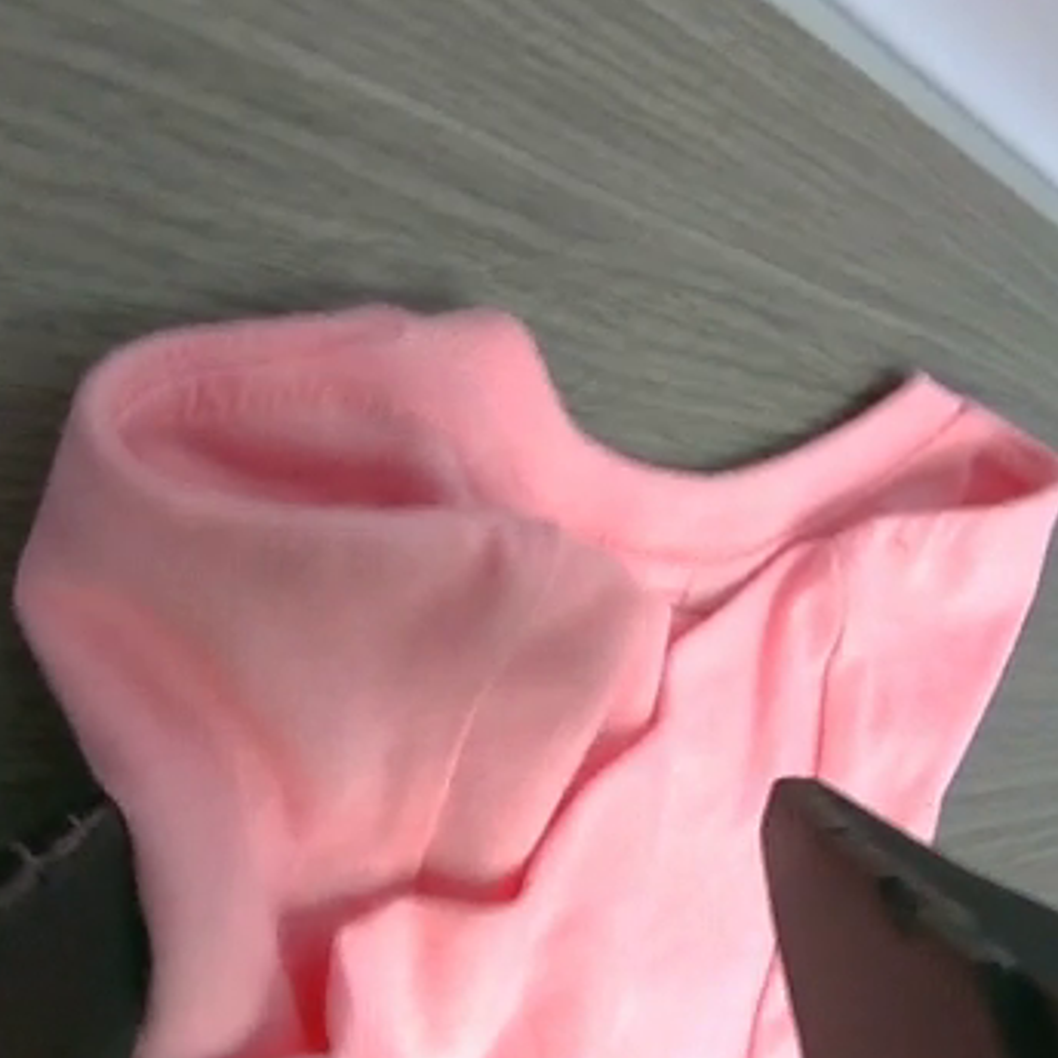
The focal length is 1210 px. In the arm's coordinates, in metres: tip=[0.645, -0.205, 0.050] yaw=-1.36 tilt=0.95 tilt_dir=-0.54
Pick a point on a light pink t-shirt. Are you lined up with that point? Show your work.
Light pink t-shirt: pixel (441, 690)
Spot straight below the gripper: (446, 774)
Error right in the picture ~ -0.002 m
Error up in the picture ~ 0.012 m
Picture right, in the arm's axes = (cos(yaw), sin(yaw)) = (cos(-1.36), sin(-1.36)) = (0.209, -0.978)
Picture up, in the arm's axes = (-sin(yaw), cos(yaw)) = (0.978, 0.209)
Move = error right * picture right + error up * picture up = -0.002 * (0.209, -0.978) + 0.012 * (0.978, 0.209) = (0.011, 0.004) m
New position = tip + move = (0.645, -0.205) + (0.011, 0.004) = (0.656, -0.201) m
Distance to move = sqrt(0.011**2 + 0.004**2) = 0.012 m
Lined up (within 0.02 m)? 0.012 < 0.02, so yes
